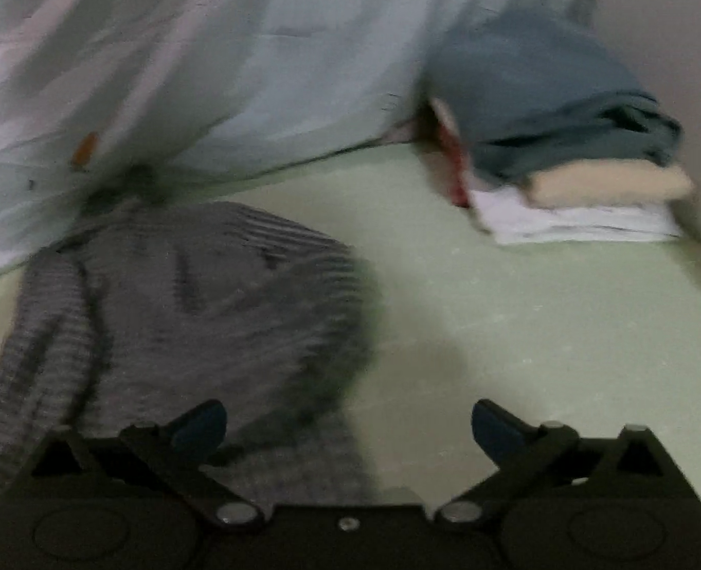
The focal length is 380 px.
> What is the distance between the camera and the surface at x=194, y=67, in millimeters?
Around 403 millimeters.
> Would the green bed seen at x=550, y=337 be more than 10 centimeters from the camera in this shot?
Yep
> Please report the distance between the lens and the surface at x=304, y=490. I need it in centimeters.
The depth is 19.0 centimeters.
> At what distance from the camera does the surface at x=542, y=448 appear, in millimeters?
It's roughly 74 millimeters from the lens.
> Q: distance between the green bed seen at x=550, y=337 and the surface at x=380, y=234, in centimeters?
About 20.3 centimeters apart.
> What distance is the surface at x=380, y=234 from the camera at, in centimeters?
39.7 centimeters.
